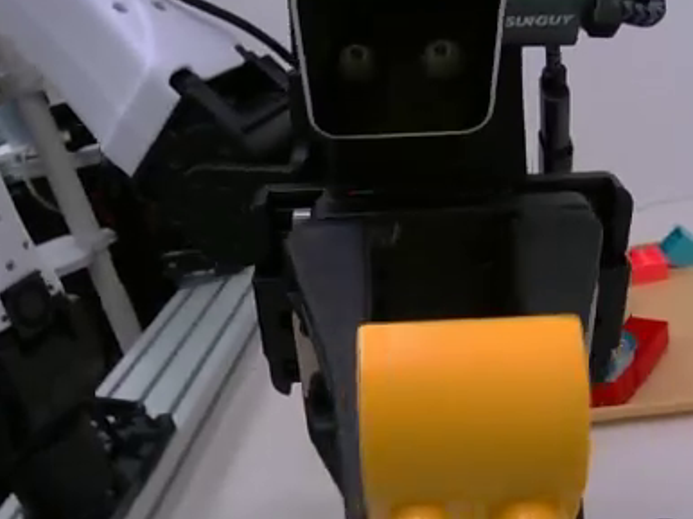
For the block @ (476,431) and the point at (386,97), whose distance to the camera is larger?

The point at (386,97).

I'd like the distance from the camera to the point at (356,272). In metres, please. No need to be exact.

0.16 metres.

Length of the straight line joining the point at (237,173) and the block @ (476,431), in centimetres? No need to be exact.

18 centimetres.

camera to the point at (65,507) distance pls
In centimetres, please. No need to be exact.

46 centimetres.

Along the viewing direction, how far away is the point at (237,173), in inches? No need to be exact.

10 inches.

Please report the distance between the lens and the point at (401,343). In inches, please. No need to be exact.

4 inches.

